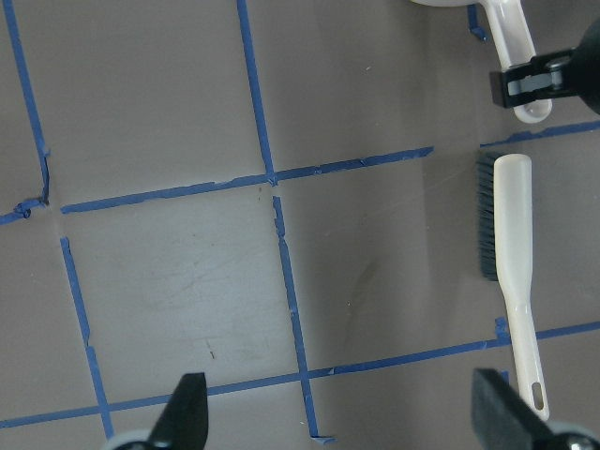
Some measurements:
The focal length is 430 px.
> Before grasping the handle at (507, 21), should you move the gripper right? True or false?
true
> if the hand moves 43 cm straight ahead, does it still fall short of the handle at (507, 21)
True or false?
false
